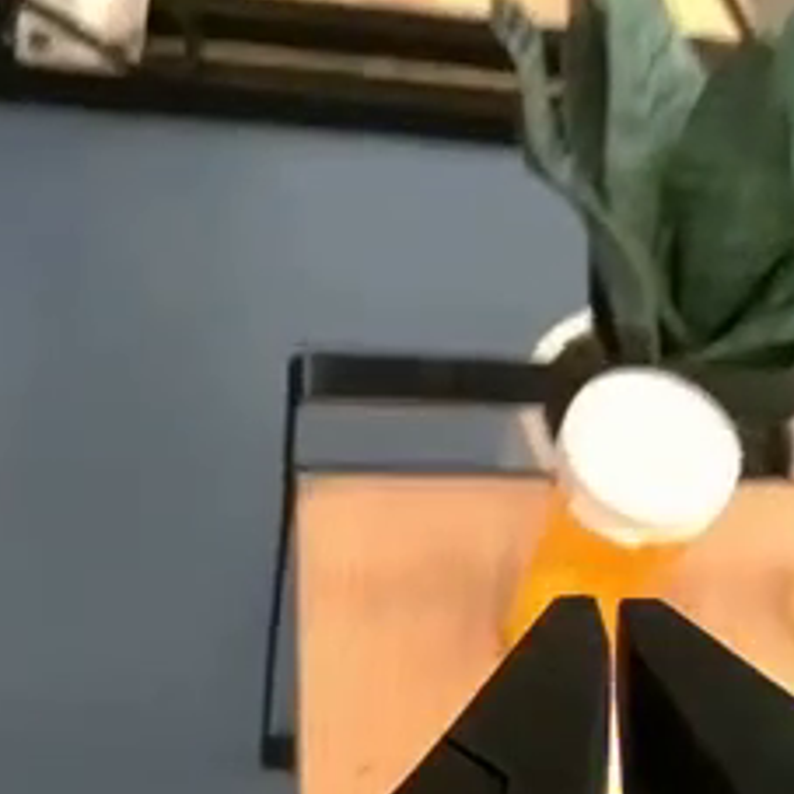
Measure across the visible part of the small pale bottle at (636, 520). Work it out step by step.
Actual span ≈ 2.2 cm
Opposite edges: (553, 497), (695, 537)
Span in pixels = √((695 - 553)² + (537 - 497)²) = 148 px
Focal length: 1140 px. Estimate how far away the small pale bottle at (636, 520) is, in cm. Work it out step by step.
Distance from the camera = focal length · actual span / span in pixels = 1140 · 2.2 / 148 = 16.9 cm
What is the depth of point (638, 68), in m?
0.267
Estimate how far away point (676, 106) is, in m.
0.278
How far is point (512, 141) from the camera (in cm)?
54.0
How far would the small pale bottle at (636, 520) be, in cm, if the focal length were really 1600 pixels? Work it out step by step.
Distance from the camera = focal length · actual span / span in pixels = 1600 · 2.2 / 148 = 23.8 cm
